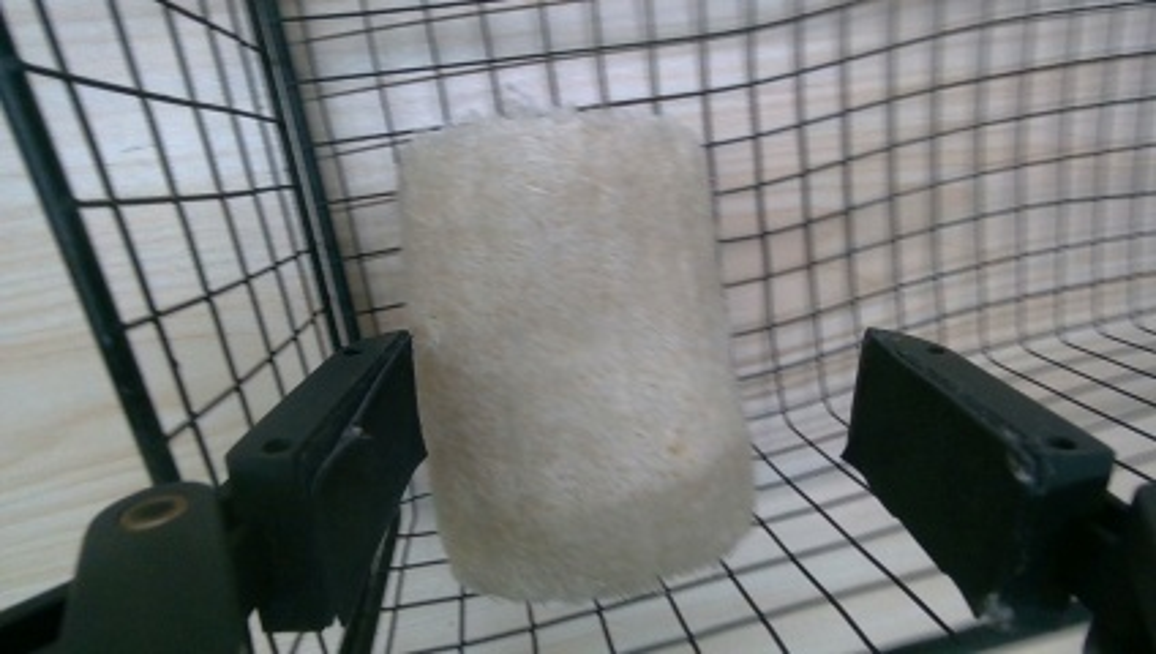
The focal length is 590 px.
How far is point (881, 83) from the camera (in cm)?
15.5
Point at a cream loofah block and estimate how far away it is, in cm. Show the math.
Location: (587, 442)
Edges: (536, 119), (610, 596)
Size in the image = sqrt((610 - 536)**2 + (596 - 119)**2) = 483 px
Real size ~ 7.5 cm
Depth = focal length * real size / size in the image = 590 * 7.5 / 483 = 9.2 cm
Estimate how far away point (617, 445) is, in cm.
9.3
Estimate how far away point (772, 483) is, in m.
0.176
